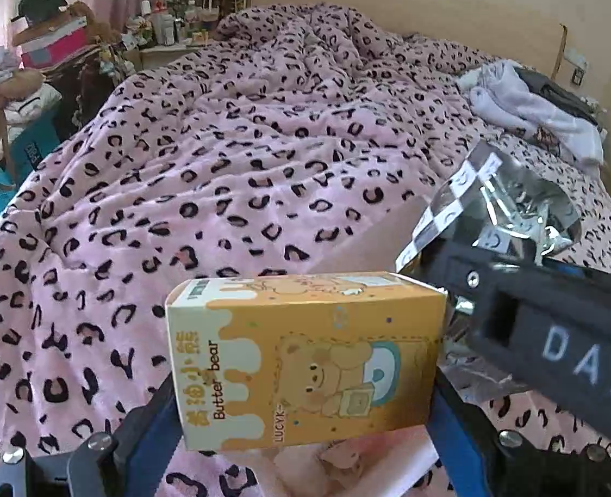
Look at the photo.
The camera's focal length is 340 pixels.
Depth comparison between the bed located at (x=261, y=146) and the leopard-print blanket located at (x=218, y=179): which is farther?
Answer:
The bed
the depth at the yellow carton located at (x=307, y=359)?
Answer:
3.3 inches
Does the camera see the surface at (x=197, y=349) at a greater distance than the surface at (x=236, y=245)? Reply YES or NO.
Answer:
NO
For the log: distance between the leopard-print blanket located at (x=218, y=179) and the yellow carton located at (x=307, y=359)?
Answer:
18.5 inches
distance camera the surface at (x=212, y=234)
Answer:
17.2 inches
